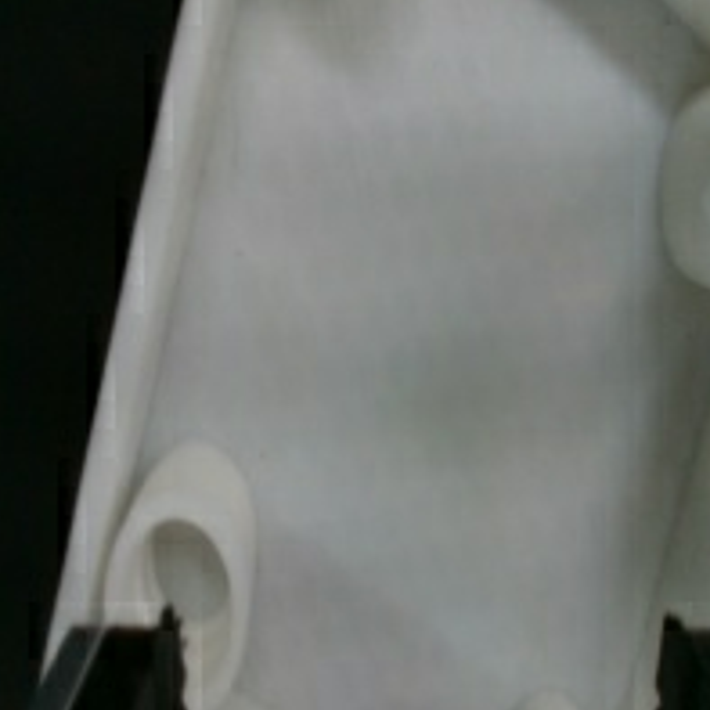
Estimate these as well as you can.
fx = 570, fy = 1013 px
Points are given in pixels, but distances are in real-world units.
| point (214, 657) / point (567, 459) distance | 11 cm |
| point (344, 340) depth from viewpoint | 16 cm |
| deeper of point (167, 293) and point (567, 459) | point (567, 459) |
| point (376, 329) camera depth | 16 cm |
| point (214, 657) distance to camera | 15 cm |
